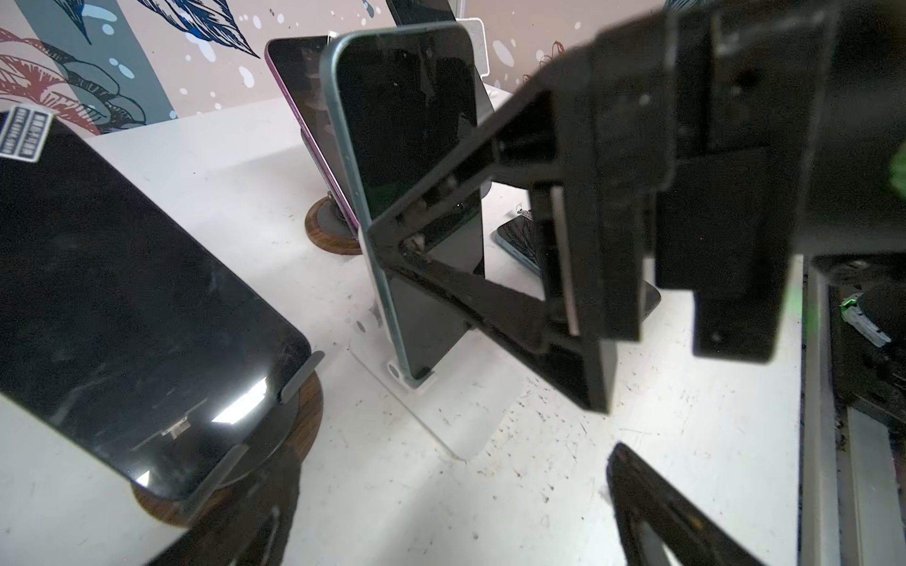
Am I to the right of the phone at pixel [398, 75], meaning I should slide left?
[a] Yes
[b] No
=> a
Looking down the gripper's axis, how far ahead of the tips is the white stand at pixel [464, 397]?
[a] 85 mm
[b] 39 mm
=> a
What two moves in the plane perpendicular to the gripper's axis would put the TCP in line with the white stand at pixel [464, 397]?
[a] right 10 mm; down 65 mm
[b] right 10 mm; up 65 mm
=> a
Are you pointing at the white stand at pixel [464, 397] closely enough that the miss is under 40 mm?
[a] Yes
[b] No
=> b
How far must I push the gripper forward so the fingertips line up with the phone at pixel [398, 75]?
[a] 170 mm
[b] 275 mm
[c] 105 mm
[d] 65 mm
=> d
